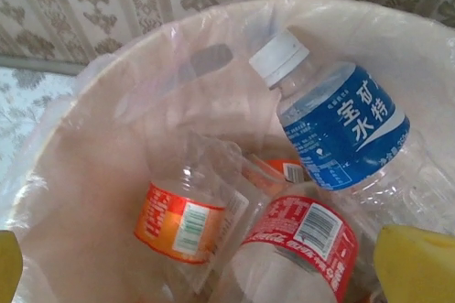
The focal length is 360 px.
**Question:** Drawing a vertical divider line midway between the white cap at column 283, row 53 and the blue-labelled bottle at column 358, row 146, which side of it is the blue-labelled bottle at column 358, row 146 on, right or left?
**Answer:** right

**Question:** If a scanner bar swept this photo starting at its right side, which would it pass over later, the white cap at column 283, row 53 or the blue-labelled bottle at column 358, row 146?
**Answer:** the white cap

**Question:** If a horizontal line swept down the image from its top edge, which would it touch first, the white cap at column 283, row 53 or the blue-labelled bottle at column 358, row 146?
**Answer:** the white cap

